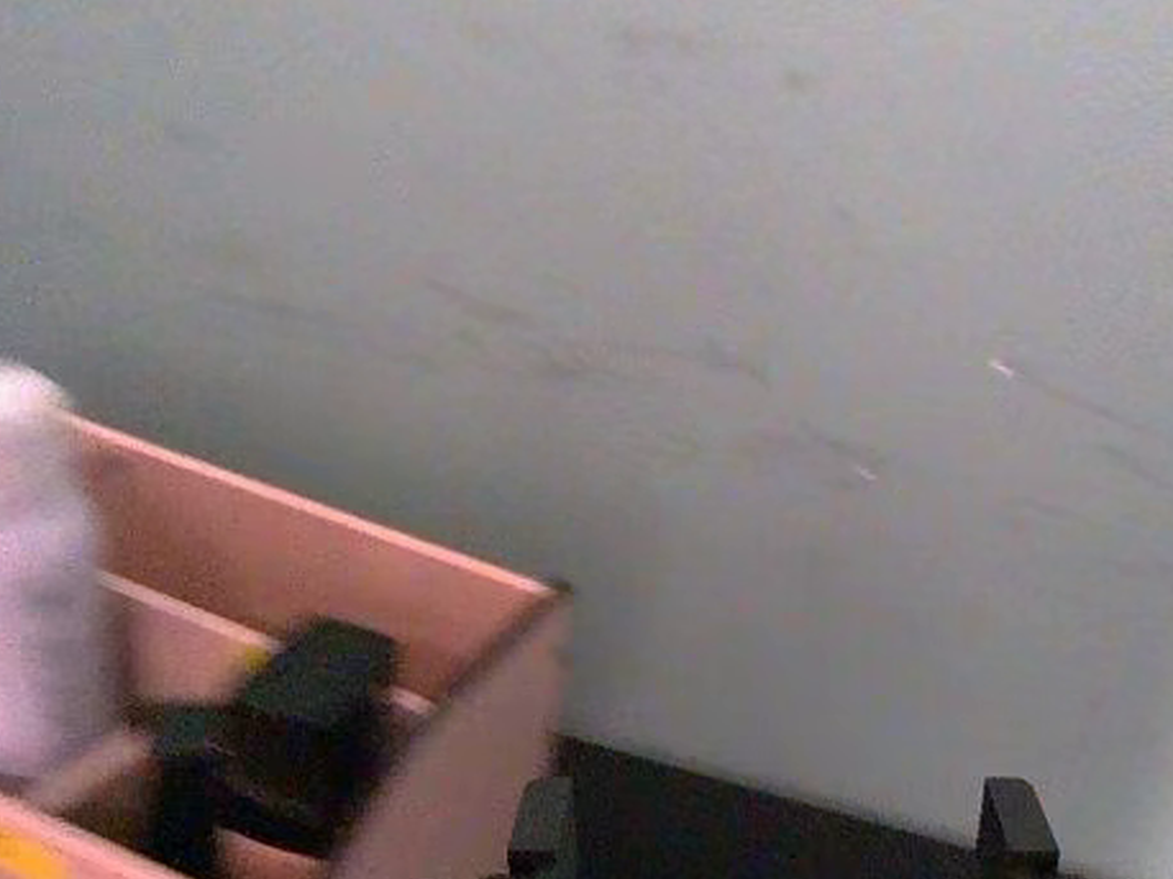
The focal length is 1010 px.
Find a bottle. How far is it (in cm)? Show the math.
Location: (11, 631)
Edge pixels: (16, 365), (16, 780)
Span in the image = 780 − 365 = 415 px
Real span ≈ 10.5 cm
Depth = focal length × real span / span in the image = 1010 × 10.5 / 415 = 25.6 cm
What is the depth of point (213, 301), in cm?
40.4
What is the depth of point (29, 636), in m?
0.242
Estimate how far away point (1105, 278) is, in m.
0.336
